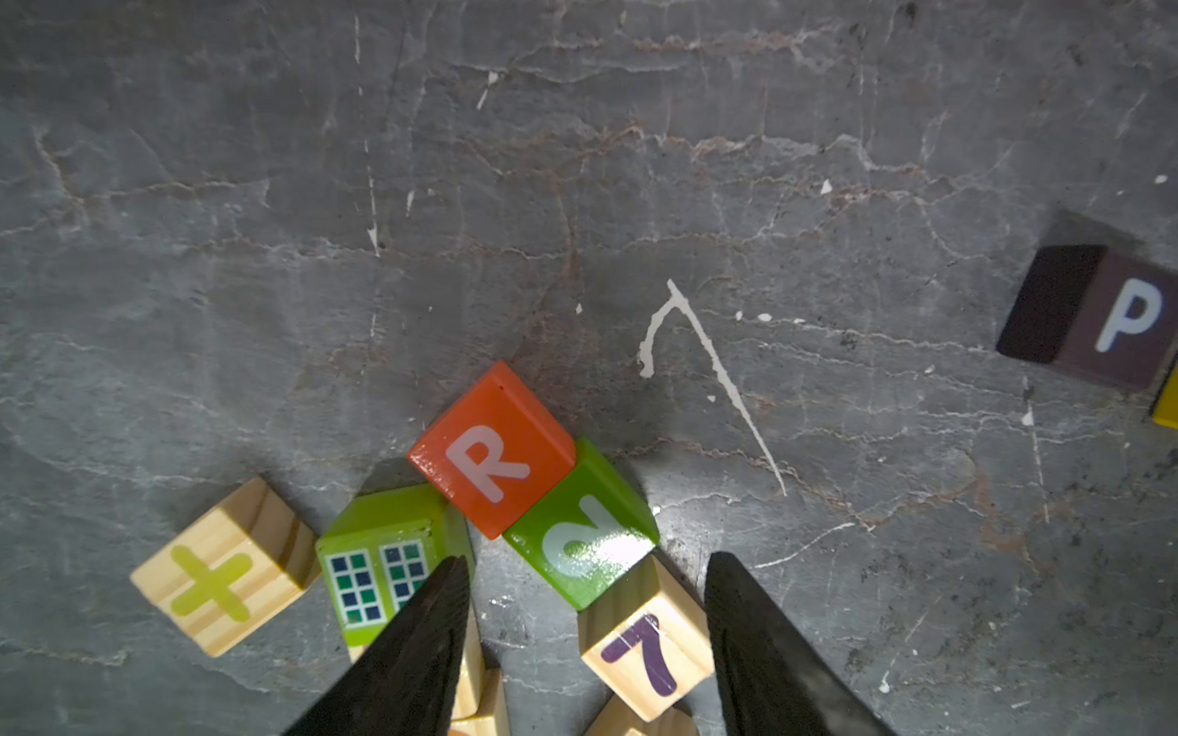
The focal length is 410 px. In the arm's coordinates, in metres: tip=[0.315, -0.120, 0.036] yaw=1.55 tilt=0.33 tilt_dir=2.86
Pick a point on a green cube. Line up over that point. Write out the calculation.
Green cube: at (399, 530)
Going straight down, the gripper lands at: (586, 557)
Error right in the picture ≈ -0.044 m
Error up in the picture ≈ 0.011 m
Picture right, in the arm's axes = (cos(yaw), sin(yaw)) = (cos(1.55), sin(1.55)) = (0.021, 1.000)
Picture up, in the arm's axes = (-sin(yaw), cos(yaw)) = (-1.000, 0.021)
Move = error right × picture right + error up × picture up = -0.044 × (0.021, 1.000) + 0.011 × (-1.000, 0.021) = (-0.012, -0.044) m
Target = tip + move = (0.315, -0.120) + (-0.012, -0.044) = (0.303, -0.164) m
Distance to move = √((-0.012)² + (-0.044)²) = 0.046 m
Already lined up (within 0.02 m)? 0.046 ≥ 0.02, so no
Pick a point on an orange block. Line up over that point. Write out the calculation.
Orange block: at (497, 451)
Going straight down, the gripper lands at: (586, 557)
Error right in the picture ≈ -0.022 m
Error up in the picture ≈ 0.028 m
Picture right, in the arm's axes = (cos(yaw), sin(yaw)) = (cos(1.55), sin(1.55)) = (0.021, 1.000)
Picture up, in the arm's axes = (-sin(yaw), cos(yaw)) = (-1.000, 0.021)
Move = error right × picture right + error up × picture up = -0.022 × (0.021, 1.000) + 0.028 × (-1.000, 0.021) = (-0.028, -0.021) m
Target = tip + move = (0.315, -0.120) + (-0.028, -0.021) = (0.287, -0.141) m
Distance to move = √((-0.028)² + (-0.021)²) = 0.035 m
Already lined up (within 0.02 m)? 0.035 ≥ 0.02, so no
